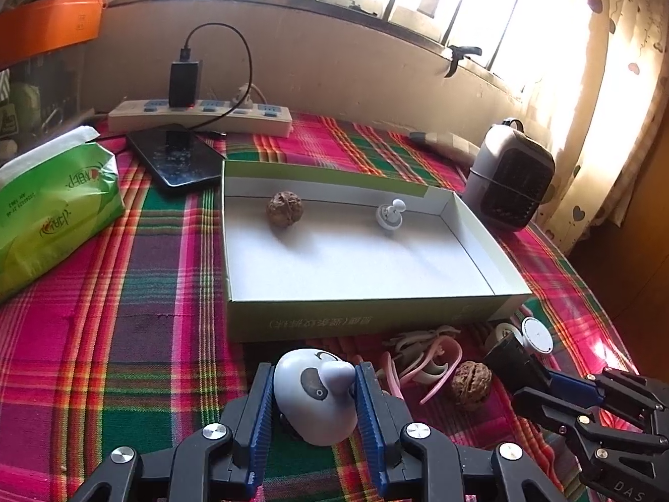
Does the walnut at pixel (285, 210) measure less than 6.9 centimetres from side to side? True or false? True
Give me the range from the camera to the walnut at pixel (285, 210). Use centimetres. 22.4 centimetres from the camera.
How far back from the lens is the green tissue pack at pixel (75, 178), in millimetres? Approximately 163 millimetres.
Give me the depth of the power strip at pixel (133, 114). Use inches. Approximately 11.9 inches.
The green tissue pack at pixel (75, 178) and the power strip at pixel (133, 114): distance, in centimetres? Just about 21.2 centimetres.
